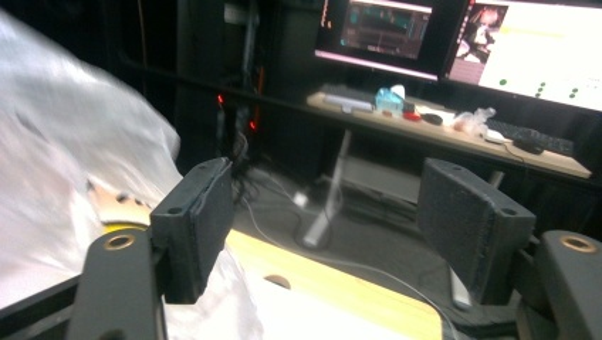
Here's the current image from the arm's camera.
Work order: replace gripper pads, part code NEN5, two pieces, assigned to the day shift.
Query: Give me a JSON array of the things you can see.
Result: ["gripper fingers", "translucent plastic sheet", "desk with items on it", "monitors", "keyboard", "cables", "light surface with a wood-coloured edge", "red lights"]
Query: Estimate depth: the keyboard seen at <557, 145>. Report lengths in cm.
Result: Roughly 115 cm.
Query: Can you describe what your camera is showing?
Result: Between two dark gripper fingers, I see a pale surface and translucent plastic up close, with a cluttered desk and lit screens in a dark area behind.
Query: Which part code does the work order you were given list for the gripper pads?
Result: NEN5
Query: Along the viewing direction, how far away is the wooden desk seen at <455, 139>? Report lengths in cm.
Result: Its depth is about 108 cm.
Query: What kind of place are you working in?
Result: A dim workspace with desks and screens
